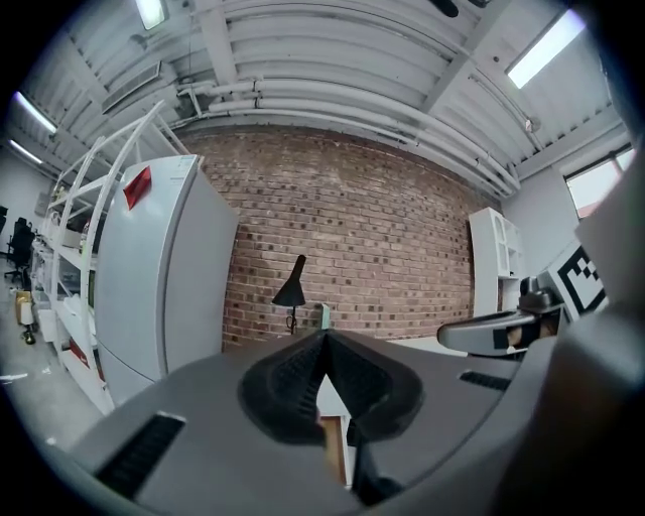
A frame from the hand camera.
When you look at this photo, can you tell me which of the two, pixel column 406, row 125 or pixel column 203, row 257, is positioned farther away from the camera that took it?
pixel column 406, row 125
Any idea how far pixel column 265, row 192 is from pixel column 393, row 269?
110.5 cm
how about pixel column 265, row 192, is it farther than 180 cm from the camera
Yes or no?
no
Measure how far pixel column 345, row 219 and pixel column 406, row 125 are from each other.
107.6 cm
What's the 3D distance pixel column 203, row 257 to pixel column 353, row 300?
90.6 cm
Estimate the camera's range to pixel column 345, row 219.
108.0 cm
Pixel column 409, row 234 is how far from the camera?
113.6 cm
